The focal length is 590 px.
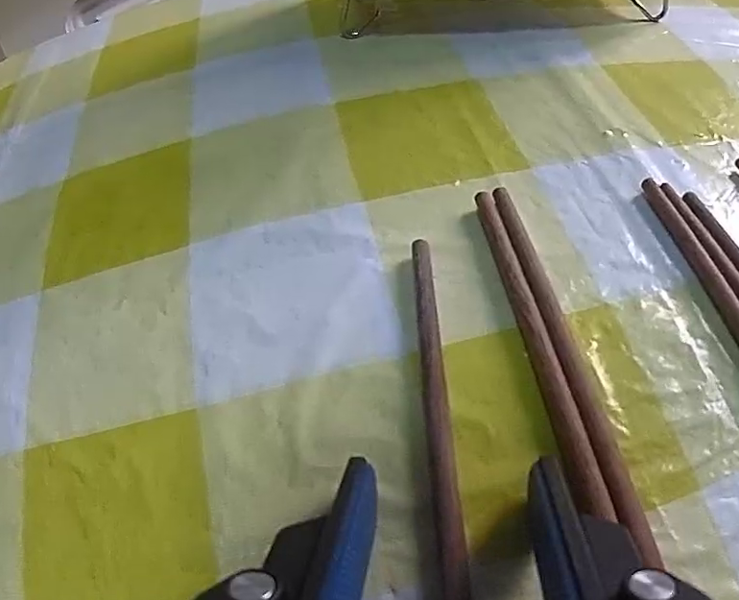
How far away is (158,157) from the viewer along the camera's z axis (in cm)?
21.4

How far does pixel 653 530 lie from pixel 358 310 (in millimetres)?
95

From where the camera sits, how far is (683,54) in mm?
232

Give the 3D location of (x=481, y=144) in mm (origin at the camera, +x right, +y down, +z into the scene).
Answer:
(38, -54, 198)

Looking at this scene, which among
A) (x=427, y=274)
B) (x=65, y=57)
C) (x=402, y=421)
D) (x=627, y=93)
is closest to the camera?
(x=402, y=421)

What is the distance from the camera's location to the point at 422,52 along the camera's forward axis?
0.784 feet

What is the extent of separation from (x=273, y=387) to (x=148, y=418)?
0.036 meters

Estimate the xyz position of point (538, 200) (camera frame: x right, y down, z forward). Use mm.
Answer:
(53, -32, 180)

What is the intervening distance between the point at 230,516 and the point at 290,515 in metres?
0.015

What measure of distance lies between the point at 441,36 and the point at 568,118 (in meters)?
0.078

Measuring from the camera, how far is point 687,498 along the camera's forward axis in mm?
119

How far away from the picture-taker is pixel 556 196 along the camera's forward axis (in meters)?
0.180

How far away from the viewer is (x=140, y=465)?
140mm

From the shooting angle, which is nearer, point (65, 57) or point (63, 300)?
point (63, 300)

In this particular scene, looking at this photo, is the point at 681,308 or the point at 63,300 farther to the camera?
the point at 63,300

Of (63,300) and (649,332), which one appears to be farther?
(63,300)

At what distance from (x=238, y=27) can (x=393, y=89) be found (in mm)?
107

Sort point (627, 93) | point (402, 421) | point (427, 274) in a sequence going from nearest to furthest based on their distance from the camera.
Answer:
point (402, 421) < point (427, 274) < point (627, 93)

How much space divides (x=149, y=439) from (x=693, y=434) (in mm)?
139

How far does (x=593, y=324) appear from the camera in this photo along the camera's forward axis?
0.151 metres

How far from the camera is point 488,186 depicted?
0.608ft

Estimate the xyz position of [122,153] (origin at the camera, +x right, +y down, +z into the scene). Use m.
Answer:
(-0.101, -0.059, 0.220)

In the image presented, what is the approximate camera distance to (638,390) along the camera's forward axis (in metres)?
0.138
